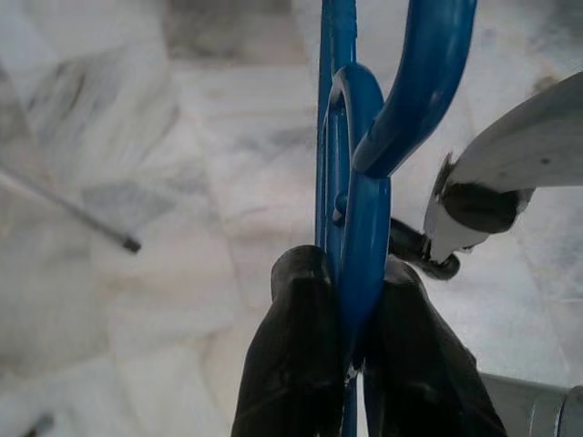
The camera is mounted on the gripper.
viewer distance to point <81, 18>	88.9 centimeters.
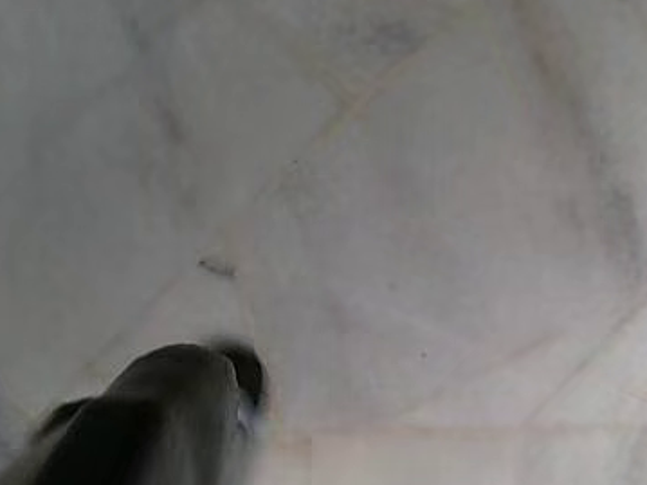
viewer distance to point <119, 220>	62.7 centimeters.
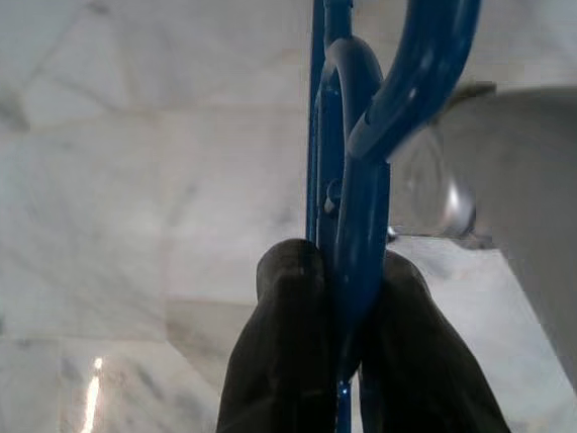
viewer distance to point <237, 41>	58.4 centimeters.
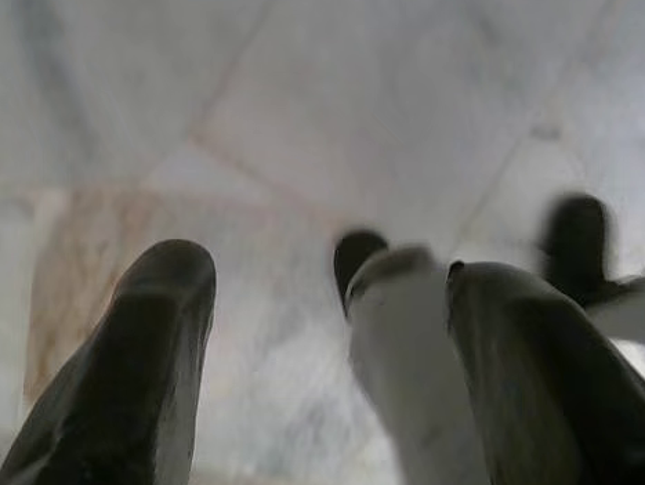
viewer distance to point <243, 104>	60.5 centimeters.
